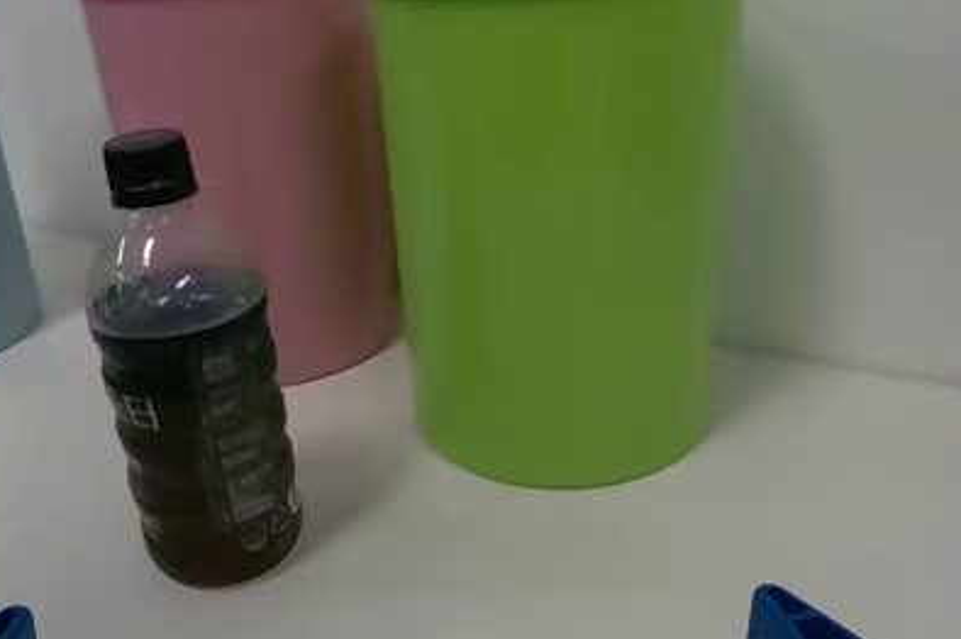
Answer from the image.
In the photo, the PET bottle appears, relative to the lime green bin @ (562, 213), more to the left.
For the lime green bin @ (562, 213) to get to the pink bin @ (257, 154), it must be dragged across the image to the left.
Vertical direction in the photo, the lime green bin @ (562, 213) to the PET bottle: down.
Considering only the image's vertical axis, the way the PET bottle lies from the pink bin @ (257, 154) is down.
